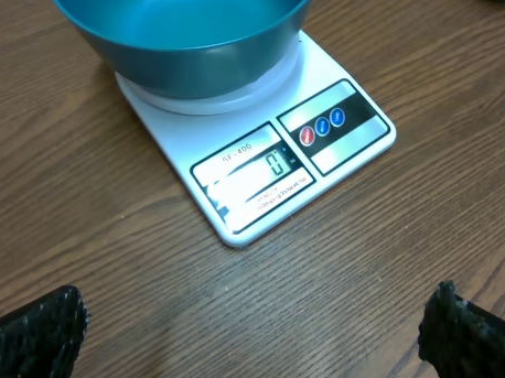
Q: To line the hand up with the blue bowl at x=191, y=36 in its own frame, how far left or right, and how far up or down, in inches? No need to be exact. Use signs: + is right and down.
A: [-2, -2]
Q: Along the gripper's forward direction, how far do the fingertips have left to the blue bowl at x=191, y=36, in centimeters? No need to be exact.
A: 22
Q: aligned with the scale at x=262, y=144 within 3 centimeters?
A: yes
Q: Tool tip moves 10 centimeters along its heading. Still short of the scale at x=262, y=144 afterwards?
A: yes
